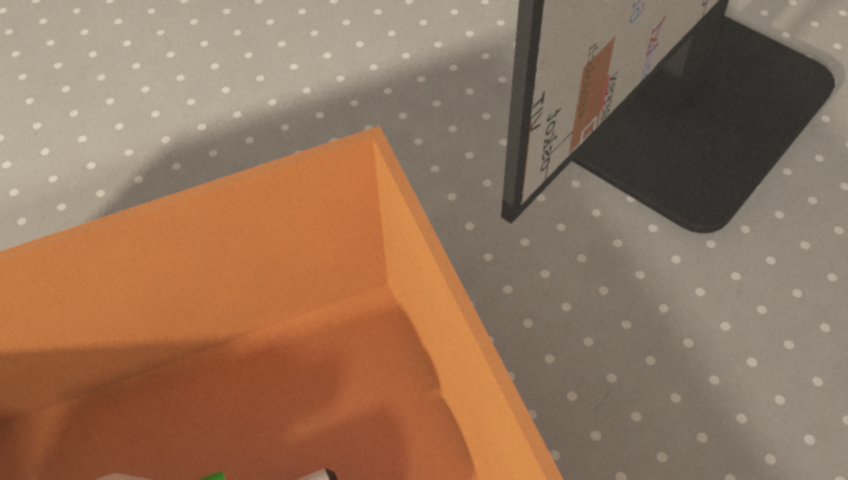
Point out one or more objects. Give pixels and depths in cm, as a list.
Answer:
- monitor [673,122]: 75.4 cm

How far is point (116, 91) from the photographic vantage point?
0.801 m

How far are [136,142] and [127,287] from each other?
241 mm

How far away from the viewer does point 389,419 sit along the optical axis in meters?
0.622

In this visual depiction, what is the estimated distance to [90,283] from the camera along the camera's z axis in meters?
0.545

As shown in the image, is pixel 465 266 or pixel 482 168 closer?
pixel 465 266

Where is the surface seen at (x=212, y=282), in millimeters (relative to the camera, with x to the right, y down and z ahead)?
(-137, 28, 593)

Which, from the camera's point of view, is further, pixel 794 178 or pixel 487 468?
pixel 794 178

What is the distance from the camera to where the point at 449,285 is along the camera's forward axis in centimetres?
48.6

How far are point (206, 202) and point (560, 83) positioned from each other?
0.696 ft

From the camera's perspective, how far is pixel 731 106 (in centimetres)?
76.2

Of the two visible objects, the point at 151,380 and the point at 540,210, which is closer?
the point at 151,380

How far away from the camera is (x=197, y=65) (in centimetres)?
81.6

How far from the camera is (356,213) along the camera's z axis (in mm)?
597

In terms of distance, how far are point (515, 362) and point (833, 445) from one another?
0.217 meters

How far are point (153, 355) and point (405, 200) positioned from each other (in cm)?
23.4

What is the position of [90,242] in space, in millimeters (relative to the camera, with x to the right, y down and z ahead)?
(-188, 1, 517)

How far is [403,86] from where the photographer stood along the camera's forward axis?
0.797 m
